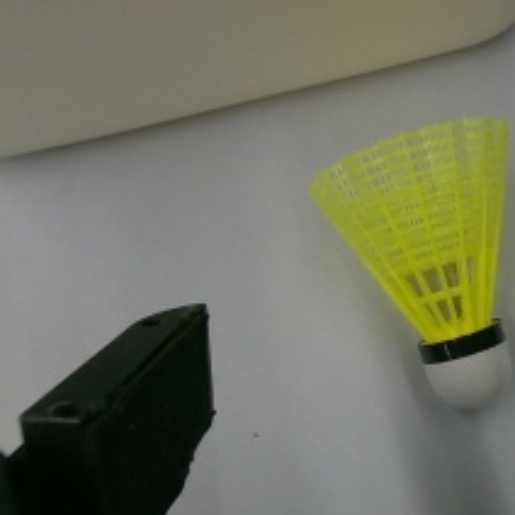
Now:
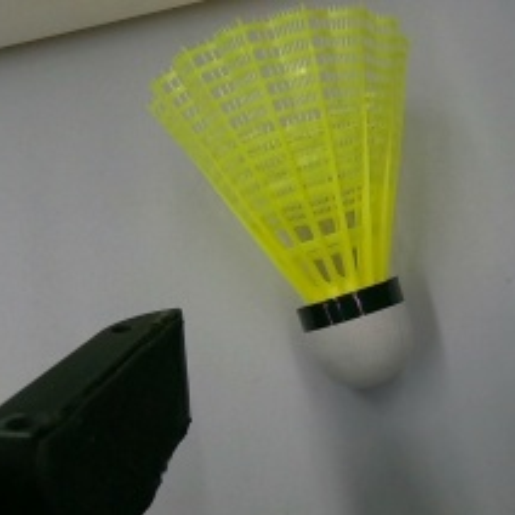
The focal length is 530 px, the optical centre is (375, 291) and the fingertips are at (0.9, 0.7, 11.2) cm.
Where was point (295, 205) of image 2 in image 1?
[429, 265]
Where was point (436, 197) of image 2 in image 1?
out of view
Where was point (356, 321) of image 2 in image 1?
[470, 357]
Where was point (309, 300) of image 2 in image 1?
[432, 339]
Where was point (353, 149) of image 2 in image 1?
[476, 222]
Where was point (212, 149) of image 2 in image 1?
[364, 222]
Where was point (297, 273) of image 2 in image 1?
[424, 318]
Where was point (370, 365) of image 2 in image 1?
[476, 392]
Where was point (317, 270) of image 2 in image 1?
[441, 316]
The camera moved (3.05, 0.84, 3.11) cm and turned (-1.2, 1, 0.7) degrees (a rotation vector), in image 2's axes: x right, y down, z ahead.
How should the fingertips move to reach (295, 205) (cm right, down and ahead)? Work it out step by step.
Match in image 1: (429, 265)
Lens distortion: small
With the camera's turn undone = (429, 265) rotated by (1.2, -1, -0.7) degrees = (419, 253)
Shift in x = 419 - 295 = 124 px
Pixels from centre = 419 - 375 = 44 px
Depth = (focal length * move right - pixels from centre * move ahead) / shift = (530 * 3.05 - 44 * 3.11) / 124 = (1616.5 - 136.84) / 124 = 1479.66 / 124 = 11.9 cm
Right of the camera = (x - centre x) * depth / focal length = (295 - 375) * 11.9 / 530 = -1.8 cm
Down from the camera = (y - centre y) * depth / focal length = (205 - 291) * 11.9 / 530 = -1.9 cm
Offset = (right, down, depth) - fingertips = (-1.8, -1.9, 11.9) - (0.9, 0.7, 11.2) = (-2.7, -2.6, 0.7) cm
Between the fingers? no
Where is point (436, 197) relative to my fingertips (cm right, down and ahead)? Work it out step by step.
Match in image 1: out of view, so can't triangulate
Depth ~ 15.9 cm
Right of the camera = (x - centre x) * depth / focal length = (436 - 375) * 15.9 / 530 = 1.8 cm
Down from the camera = (y - centre y) * depth / focal length = (197 - 291) * 15.9 / 530 = -2.8 cm
Offset = (right, down, depth) - fingertips = (1.8, -2.8, 15.9) - (0.9, 0.7, 11.2) = (0.9, -3.5, 4.7) cm
Between the fingers? no
